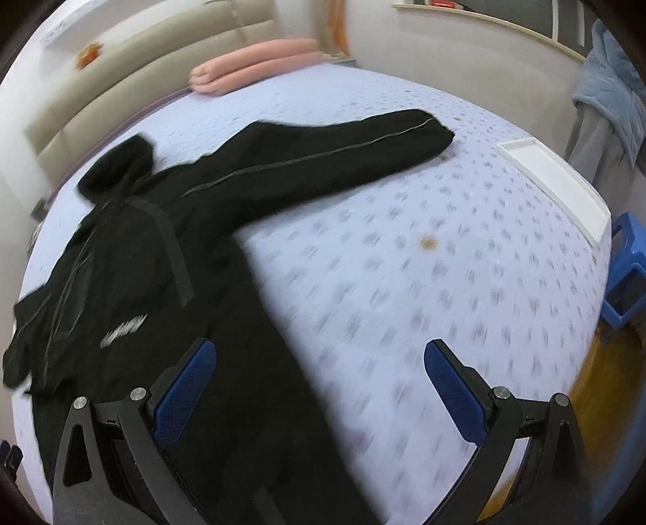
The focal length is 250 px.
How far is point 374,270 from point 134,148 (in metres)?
0.65

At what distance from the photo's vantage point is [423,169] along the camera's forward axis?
35.7cm

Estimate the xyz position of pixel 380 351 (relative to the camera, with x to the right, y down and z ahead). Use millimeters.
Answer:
(57, 77, 215)

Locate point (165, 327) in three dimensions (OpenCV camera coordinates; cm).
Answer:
(-16.9, 6.5, 22.5)

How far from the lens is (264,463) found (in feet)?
0.48

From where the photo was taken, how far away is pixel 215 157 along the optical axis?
384 millimetres

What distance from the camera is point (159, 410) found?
60mm

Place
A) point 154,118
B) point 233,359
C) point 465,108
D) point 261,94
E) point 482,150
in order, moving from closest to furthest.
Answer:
point 233,359, point 482,150, point 465,108, point 261,94, point 154,118

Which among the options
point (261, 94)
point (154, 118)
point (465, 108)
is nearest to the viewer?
point (465, 108)

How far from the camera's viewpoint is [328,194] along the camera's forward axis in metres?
0.34

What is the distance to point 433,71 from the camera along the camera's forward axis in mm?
1049

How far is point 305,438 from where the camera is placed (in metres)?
0.16

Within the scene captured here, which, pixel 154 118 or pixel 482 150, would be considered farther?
pixel 154 118

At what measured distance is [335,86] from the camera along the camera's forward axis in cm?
70.2

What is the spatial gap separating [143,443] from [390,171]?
40.0 cm

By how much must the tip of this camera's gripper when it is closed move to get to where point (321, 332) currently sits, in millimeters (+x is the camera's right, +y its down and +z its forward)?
(1, 25, 104)

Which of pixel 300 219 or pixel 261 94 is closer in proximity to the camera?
pixel 300 219

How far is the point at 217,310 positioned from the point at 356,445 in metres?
0.18

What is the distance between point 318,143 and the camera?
388mm

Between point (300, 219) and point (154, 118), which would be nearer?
point (300, 219)

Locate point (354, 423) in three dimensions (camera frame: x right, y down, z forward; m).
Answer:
(0.030, 0.134, 0.182)

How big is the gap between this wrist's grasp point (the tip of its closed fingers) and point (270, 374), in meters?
0.09

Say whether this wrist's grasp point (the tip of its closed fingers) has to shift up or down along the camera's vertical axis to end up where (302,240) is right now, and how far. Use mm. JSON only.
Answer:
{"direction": "up", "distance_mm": 71}

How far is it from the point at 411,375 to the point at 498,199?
0.31m

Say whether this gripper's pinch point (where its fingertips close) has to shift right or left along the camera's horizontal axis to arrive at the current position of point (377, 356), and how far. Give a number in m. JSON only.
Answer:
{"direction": "right", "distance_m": 0.052}

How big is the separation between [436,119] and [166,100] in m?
1.55

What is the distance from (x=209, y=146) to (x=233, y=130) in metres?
0.09
